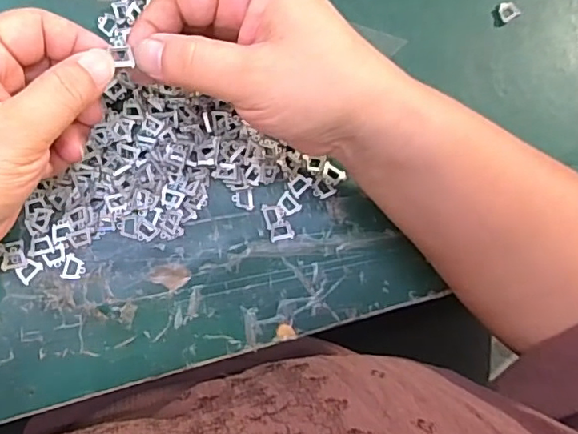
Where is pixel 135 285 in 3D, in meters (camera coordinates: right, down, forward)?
(-0.081, 0.036, 0.271)

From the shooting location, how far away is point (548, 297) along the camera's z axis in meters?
0.268

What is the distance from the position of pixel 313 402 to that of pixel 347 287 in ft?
0.279

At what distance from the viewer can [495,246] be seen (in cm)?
26.2

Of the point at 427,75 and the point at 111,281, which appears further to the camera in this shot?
the point at 427,75

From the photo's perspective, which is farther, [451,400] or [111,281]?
[111,281]

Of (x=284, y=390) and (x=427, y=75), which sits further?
(x=427, y=75)

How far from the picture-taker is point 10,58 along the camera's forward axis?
7.63 inches

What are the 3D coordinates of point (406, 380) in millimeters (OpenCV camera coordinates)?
(47, 70, 249)

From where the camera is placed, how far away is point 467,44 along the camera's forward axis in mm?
338

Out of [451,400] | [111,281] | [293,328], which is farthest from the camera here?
[293,328]

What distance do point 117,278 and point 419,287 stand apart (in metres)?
0.166

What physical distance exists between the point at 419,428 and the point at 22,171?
18.0 centimetres

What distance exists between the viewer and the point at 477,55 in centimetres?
34.0

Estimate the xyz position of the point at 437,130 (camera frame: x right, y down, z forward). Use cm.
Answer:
(5.7, -3.5, 23.2)

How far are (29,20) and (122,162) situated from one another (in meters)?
0.088

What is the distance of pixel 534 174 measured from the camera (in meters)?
0.255

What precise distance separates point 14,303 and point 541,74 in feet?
1.074

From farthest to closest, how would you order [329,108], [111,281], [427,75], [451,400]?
[427,75] → [111,281] → [451,400] → [329,108]

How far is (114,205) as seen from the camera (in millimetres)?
266

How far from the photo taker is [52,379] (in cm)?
25.5

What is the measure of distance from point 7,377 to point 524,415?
237 mm

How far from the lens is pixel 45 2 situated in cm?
27.1
